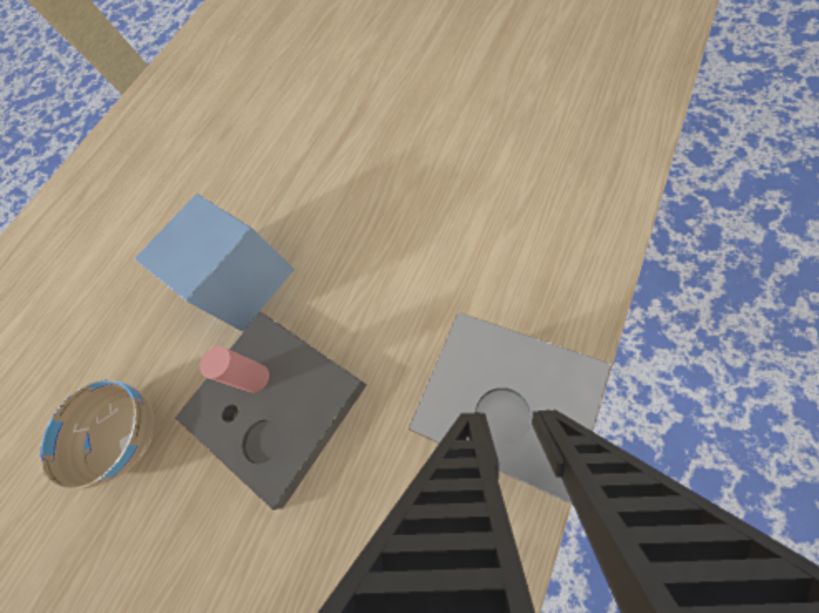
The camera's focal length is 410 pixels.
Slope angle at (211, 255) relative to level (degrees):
1
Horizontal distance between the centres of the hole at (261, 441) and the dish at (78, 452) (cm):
11.1
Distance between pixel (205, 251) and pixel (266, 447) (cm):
12.8
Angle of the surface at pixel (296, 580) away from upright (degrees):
90
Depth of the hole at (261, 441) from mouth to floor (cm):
0.4
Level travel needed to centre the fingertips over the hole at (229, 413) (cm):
17.5
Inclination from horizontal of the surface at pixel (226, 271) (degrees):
89
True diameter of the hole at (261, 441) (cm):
2.6
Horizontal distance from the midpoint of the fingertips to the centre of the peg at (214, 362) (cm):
16.6
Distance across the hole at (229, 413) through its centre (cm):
1.1
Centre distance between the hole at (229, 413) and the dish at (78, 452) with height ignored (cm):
8.7
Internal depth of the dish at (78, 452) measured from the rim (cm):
2.2
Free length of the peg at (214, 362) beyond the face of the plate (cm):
4.2
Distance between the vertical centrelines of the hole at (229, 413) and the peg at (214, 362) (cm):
2.6
